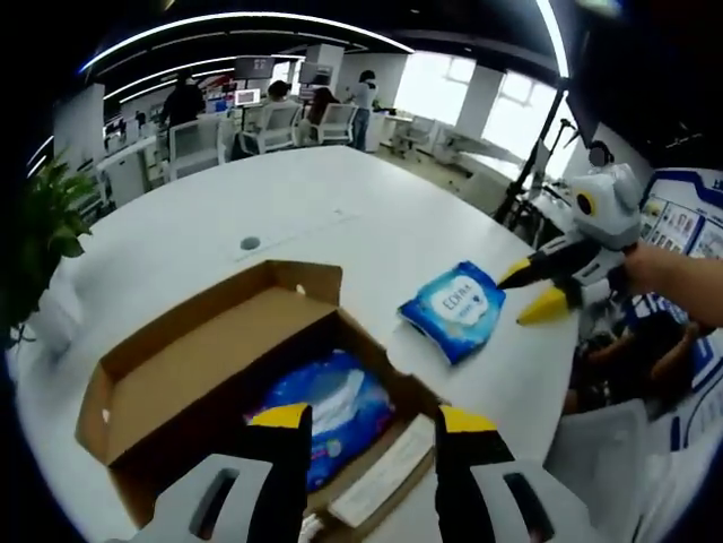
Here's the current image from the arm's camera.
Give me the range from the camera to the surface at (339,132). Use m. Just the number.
2.425
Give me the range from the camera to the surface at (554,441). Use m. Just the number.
0.242
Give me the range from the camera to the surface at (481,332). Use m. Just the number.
0.318
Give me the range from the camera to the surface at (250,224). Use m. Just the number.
0.435
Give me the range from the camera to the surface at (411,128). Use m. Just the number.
3.607
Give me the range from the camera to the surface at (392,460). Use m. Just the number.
0.162
